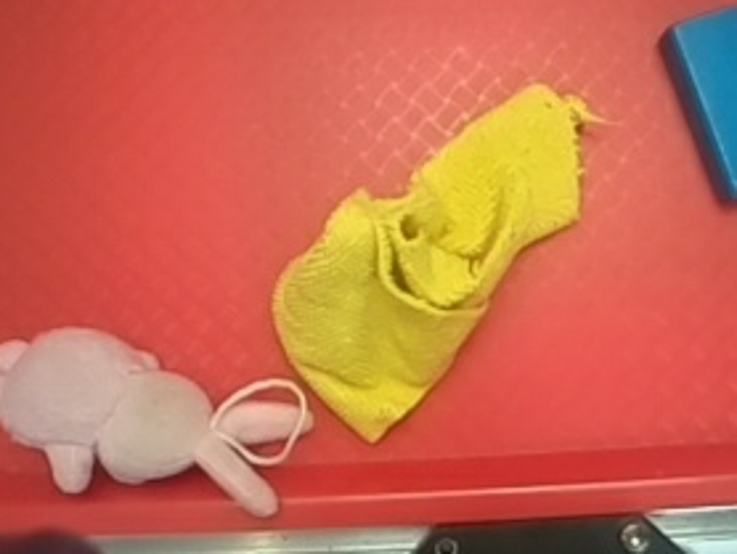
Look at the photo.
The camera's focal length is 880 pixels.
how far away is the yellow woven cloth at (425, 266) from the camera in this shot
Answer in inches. Roughly 11.2 inches from the viewpoint.
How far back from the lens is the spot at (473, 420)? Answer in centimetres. The spot at (473, 420) sits about 29.7 centimetres away.
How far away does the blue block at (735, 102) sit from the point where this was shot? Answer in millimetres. It's roughly 286 millimetres from the lens.
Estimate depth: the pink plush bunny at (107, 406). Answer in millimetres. 286 millimetres from the camera.
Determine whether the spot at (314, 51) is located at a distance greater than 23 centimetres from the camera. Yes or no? yes
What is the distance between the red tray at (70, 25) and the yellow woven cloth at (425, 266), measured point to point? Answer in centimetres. Around 15.7 centimetres.
